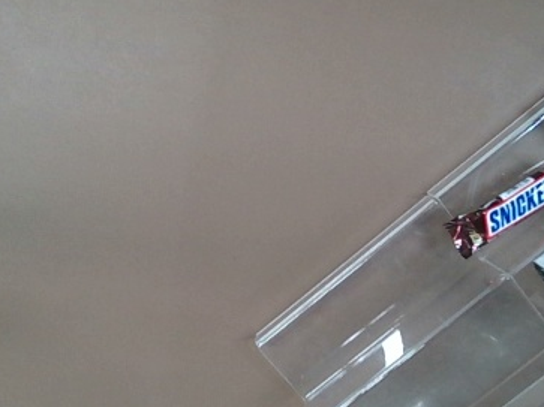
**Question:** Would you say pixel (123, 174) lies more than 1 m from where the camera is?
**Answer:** Nope.

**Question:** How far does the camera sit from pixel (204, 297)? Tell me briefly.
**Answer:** Its depth is about 0.595 m.

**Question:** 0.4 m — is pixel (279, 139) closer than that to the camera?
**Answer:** Nope.

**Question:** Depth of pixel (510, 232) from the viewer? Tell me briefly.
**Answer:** 0.558 m, roughly.

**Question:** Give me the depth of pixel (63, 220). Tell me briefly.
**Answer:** 0.591 m from the camera.

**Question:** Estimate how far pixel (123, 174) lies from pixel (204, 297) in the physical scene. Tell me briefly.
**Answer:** About 0.145 m, straight-line.

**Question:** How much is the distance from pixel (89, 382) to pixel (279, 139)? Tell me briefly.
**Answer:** Approximately 0.314 m.

